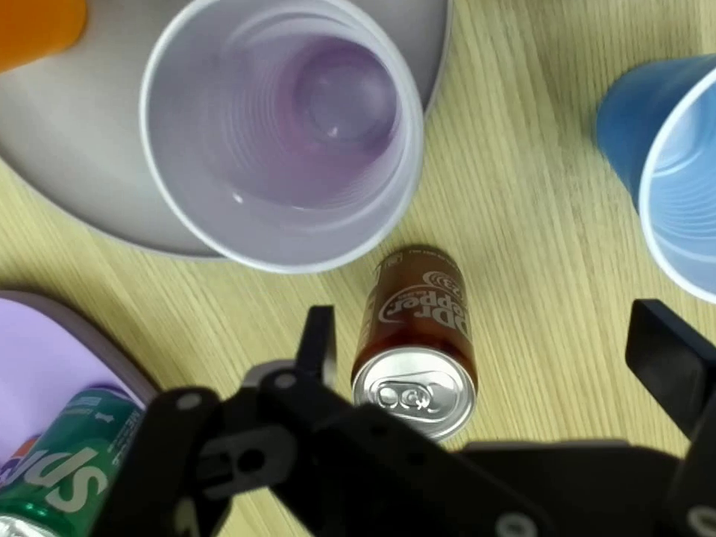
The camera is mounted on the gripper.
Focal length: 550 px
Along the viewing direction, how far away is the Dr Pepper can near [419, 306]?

Maybe 9.8 in.

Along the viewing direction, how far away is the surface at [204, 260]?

Maybe 13.4 in.

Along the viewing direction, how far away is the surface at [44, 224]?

Maybe 13.5 in.

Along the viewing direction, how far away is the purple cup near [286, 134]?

Maybe 10.5 in.

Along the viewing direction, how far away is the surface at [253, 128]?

Maybe 9.1 in.

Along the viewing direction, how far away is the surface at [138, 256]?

Maybe 13.5 in.

